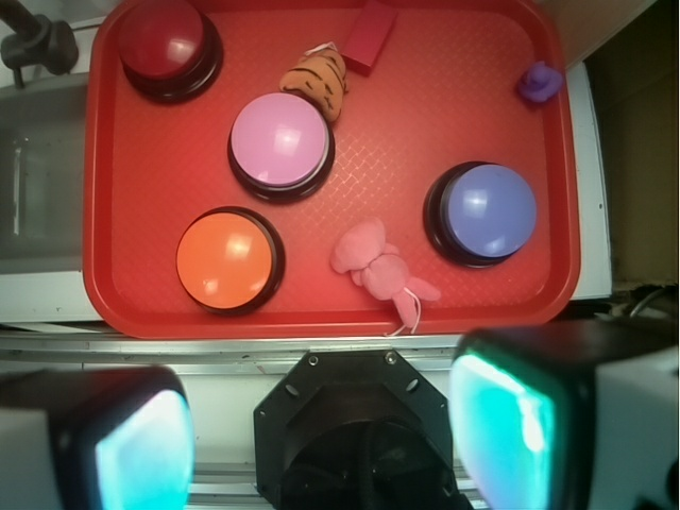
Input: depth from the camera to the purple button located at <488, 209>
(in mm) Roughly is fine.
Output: Measured from the camera, the purple button located at <488, 209> is 259 millimeters away.
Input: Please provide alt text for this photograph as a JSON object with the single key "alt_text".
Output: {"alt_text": "Overhead view of a red tray holding four coloured dome buttons, plush toys and other small items, with a gripper at the bottom of the frame."}
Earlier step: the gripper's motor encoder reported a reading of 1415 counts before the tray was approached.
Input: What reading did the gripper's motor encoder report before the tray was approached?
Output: 1415 counts
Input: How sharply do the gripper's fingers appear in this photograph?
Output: They appear blurred.
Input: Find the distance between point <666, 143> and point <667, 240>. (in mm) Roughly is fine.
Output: The distance separating point <666, 143> and point <667, 240> is roughly 78 millimeters.
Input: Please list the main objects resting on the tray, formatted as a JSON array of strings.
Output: ["red button", "pink button", "orange button", "blue-purple button", "orange plush item with dark markings", "pink plush toy", "red rectangular block", "small purple object"]
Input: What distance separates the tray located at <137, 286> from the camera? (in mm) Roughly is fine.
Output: The depth of the tray located at <137, 286> is 288 millimeters.
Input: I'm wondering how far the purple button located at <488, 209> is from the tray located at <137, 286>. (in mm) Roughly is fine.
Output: The tray located at <137, 286> and the purple button located at <488, 209> sit about 286 millimeters from each other.
